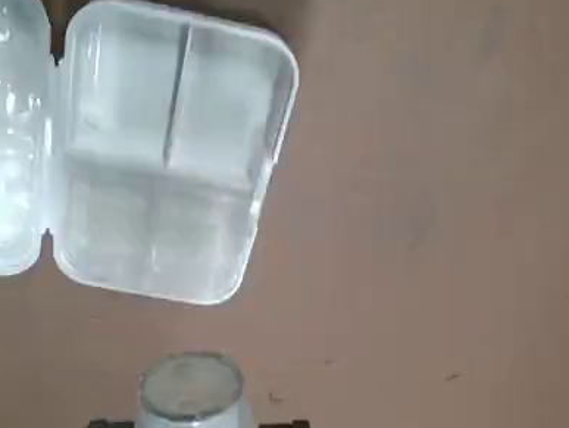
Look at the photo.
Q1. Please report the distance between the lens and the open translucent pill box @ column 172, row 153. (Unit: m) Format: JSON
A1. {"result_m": 0.203}

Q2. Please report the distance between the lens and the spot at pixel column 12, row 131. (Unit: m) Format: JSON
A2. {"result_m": 0.189}

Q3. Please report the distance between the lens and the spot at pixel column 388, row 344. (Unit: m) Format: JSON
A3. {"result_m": 0.301}

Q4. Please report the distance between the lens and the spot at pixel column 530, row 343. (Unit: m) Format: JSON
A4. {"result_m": 0.322}

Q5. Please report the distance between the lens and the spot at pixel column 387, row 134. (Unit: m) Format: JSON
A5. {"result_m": 0.235}

